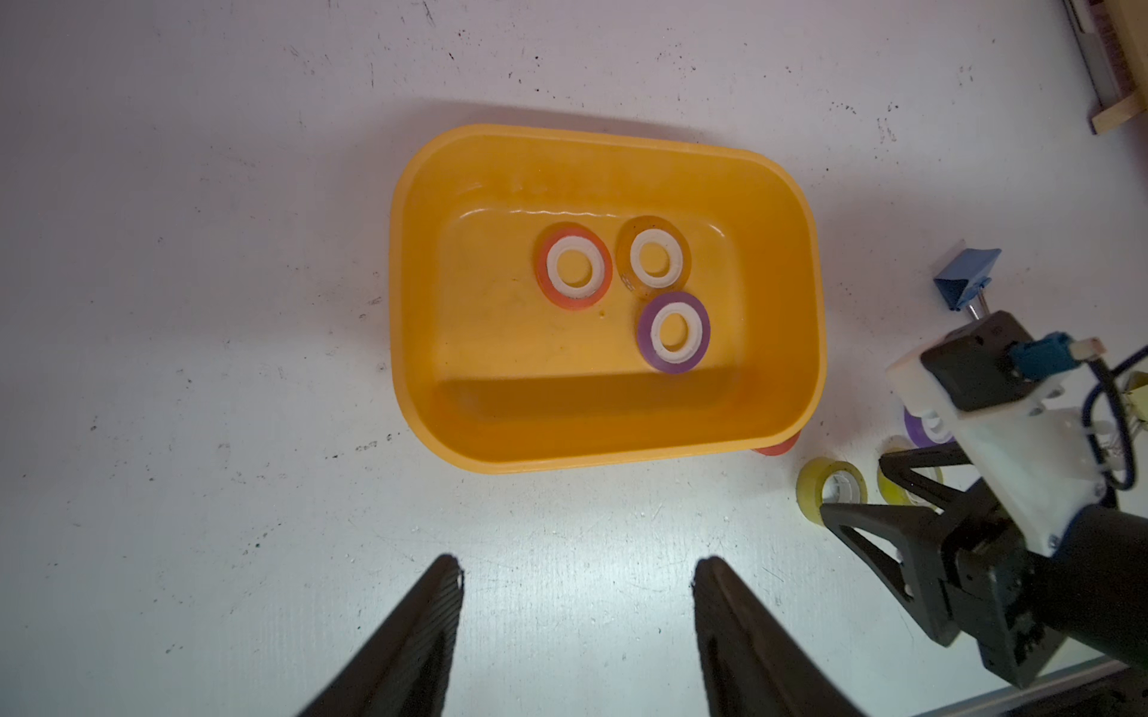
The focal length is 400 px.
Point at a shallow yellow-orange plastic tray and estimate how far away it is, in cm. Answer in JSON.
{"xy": [528, 386], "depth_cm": 26.4}
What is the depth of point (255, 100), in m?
0.238
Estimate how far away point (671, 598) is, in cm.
27.7
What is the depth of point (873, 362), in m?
0.331
